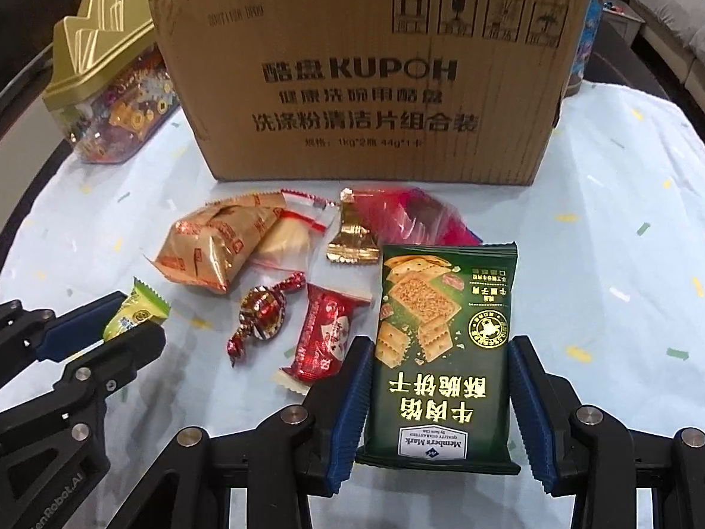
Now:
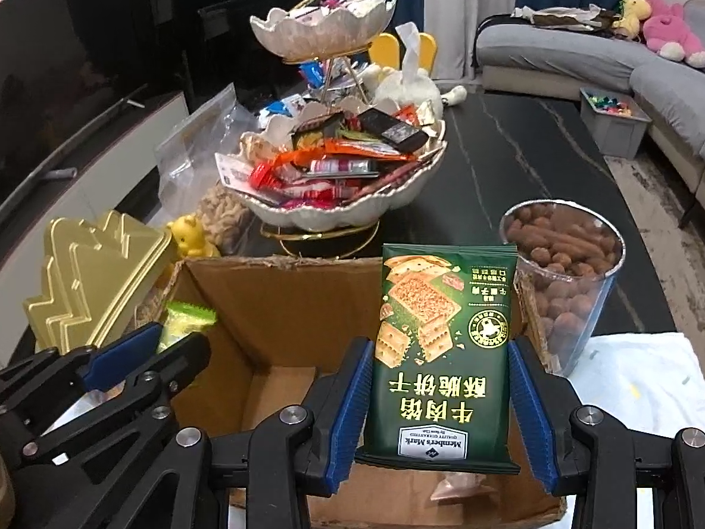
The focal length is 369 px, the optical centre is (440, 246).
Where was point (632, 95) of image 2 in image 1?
[626, 1]
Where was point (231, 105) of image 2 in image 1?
out of view
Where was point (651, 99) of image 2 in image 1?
[645, 1]
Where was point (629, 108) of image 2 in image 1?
[623, 11]
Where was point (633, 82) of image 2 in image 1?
out of view
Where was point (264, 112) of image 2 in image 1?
out of view
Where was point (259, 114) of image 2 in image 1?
out of view
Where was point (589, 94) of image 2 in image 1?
out of view
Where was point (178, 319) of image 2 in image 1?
moved
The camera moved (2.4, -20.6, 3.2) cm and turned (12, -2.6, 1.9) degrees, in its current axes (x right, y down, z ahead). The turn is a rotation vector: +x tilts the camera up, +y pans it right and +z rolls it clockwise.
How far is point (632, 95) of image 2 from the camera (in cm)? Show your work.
Match in image 1: (626, 1)
Lens distortion: too large to triangulate
Depth ≈ 146.5 cm
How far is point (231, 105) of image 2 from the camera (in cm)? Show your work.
Match in image 1: out of view, so can't triangulate
Depth ≈ 47.5 cm
